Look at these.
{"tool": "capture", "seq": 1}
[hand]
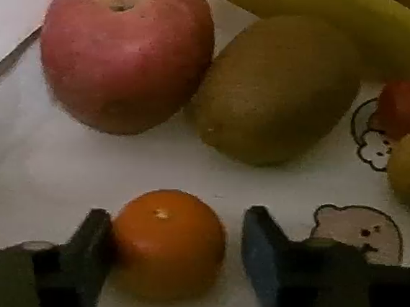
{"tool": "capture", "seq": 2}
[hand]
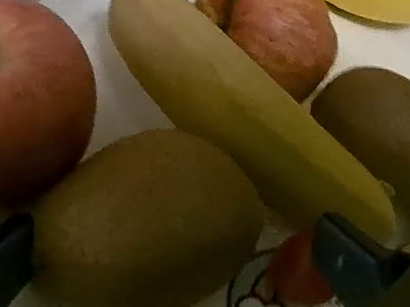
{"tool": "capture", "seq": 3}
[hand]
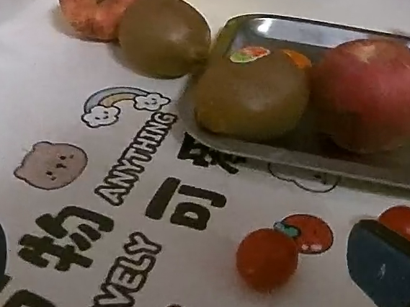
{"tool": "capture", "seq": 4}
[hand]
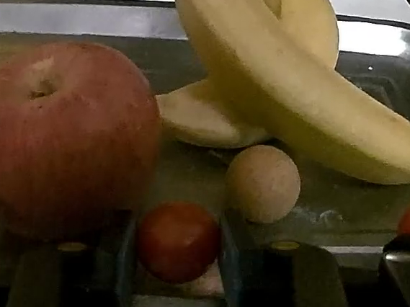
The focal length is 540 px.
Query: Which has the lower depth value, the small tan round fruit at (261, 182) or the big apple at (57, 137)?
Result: the big apple
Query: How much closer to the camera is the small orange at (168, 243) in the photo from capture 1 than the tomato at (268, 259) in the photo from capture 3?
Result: 2.5 inches
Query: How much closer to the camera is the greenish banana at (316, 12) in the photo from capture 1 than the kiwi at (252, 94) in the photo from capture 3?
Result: 2.3 inches
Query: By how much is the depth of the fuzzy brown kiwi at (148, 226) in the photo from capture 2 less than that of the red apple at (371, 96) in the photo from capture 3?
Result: 5.2 inches
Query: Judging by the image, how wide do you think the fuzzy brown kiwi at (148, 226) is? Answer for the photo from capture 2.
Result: 2.6 inches
